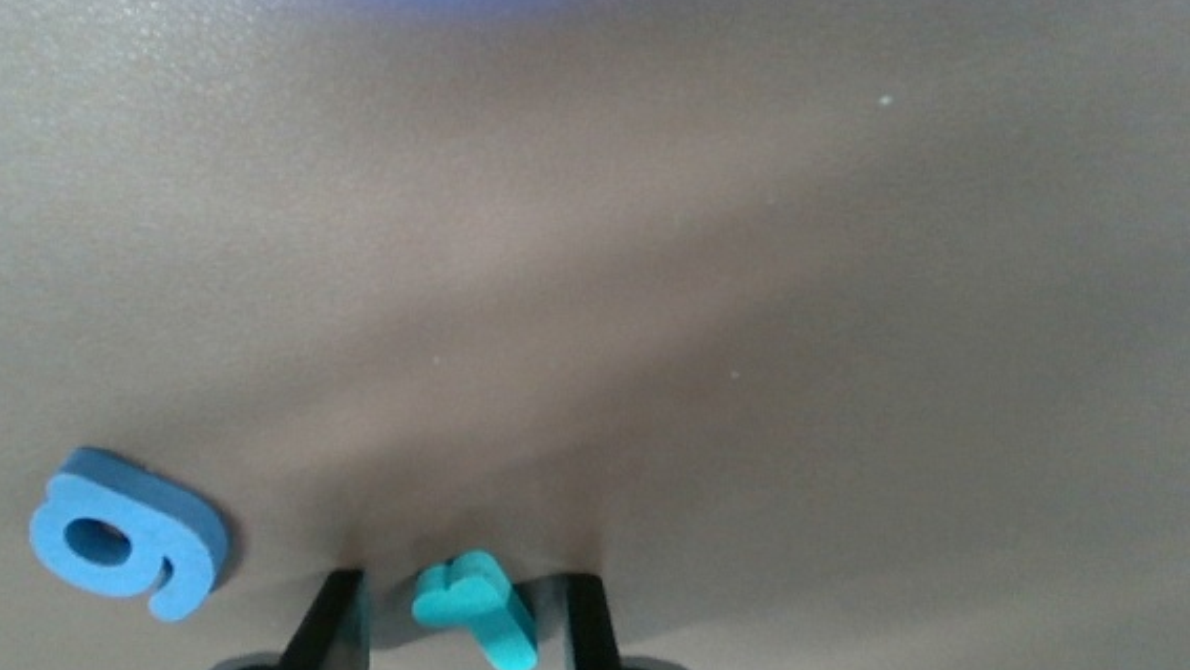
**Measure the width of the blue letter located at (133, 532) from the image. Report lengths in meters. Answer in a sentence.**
Side to side, the width of the blue letter located at (133, 532) is about 0.032 m.

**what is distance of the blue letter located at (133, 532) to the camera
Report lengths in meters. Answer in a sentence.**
Looking through the camera, the blue letter located at (133, 532) is about 0.140 m away.

